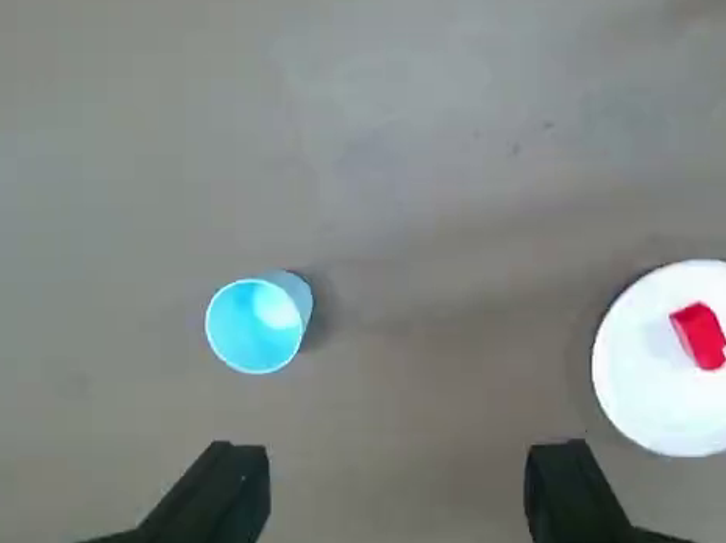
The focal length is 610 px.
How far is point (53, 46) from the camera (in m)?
0.514
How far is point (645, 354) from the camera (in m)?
0.549
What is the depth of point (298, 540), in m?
0.599
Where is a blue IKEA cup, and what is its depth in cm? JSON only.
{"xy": [256, 315], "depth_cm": 53.3}
